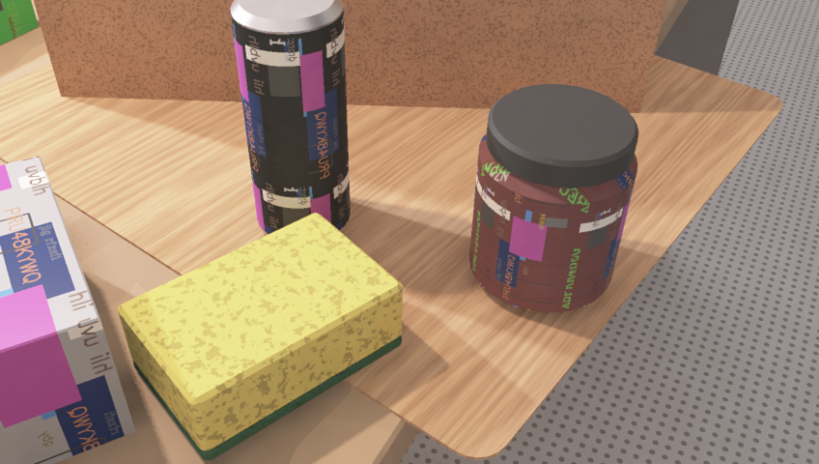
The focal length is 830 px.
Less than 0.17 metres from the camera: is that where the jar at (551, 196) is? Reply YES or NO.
NO

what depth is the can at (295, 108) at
~0.400 metres

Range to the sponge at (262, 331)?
~0.356 metres

